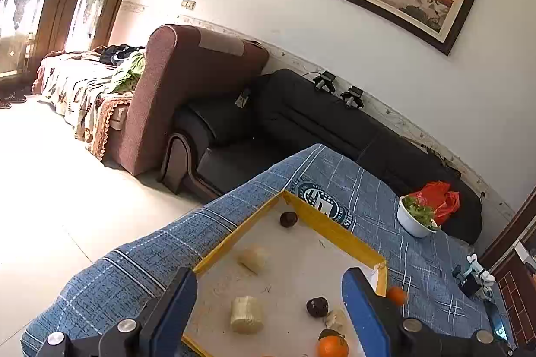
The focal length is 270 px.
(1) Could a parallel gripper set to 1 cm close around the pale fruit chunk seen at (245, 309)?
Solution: no
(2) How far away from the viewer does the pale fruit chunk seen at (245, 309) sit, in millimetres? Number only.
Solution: 250
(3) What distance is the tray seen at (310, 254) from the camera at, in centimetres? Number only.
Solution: 42.2
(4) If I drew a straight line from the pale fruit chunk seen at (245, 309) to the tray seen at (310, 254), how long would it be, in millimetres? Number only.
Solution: 195
